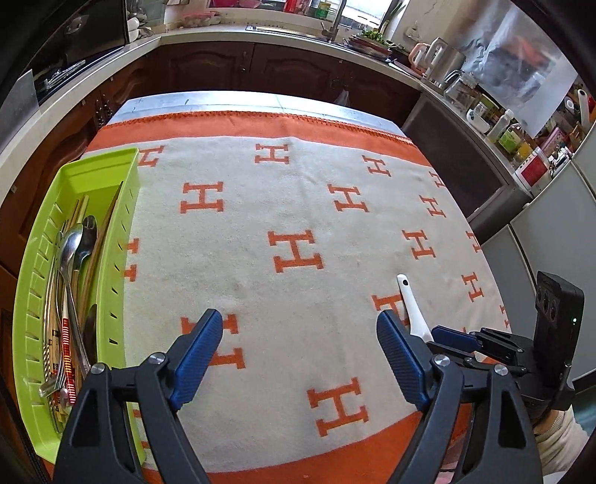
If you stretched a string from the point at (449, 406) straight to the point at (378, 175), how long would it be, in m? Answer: 0.338
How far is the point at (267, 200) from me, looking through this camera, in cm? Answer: 24.2
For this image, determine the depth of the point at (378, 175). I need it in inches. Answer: 12.9
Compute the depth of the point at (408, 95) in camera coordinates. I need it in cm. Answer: 76.7
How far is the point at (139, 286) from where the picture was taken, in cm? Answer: 16.2
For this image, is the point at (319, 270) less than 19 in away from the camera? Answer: yes
